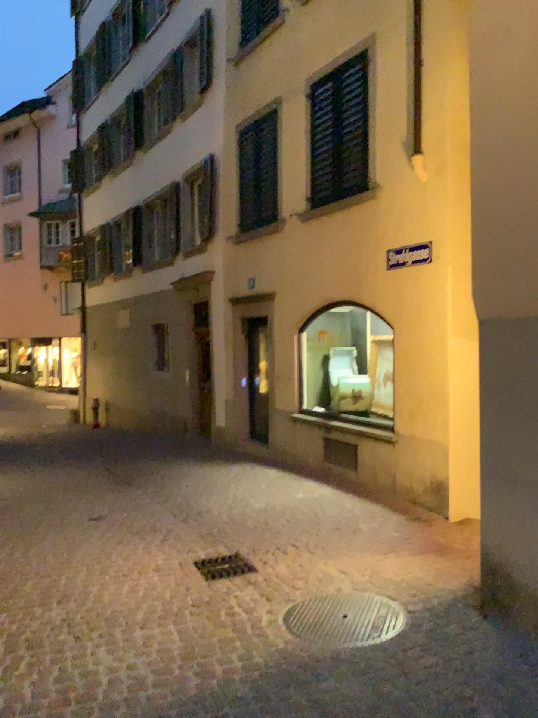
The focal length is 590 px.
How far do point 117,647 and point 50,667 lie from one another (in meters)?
0.35

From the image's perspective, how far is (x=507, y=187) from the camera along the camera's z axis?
3.15 meters

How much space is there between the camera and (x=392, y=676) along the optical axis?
2.81 meters

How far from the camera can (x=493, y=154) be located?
3.19 meters

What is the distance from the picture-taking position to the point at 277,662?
3.00m

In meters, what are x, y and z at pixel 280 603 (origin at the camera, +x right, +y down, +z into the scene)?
(0.08, 1.59, 3.75)

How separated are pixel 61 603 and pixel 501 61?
4078 mm

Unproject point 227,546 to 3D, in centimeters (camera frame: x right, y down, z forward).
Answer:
(-34, 163, 495)

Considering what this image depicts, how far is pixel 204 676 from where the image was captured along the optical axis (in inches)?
113

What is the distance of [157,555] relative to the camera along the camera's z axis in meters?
4.78

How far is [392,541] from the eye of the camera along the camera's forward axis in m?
4.86

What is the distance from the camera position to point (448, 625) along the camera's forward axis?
3.29 m

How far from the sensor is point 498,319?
3.30 meters

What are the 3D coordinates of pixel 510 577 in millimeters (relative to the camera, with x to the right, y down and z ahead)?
(1262, 1181, 3094)
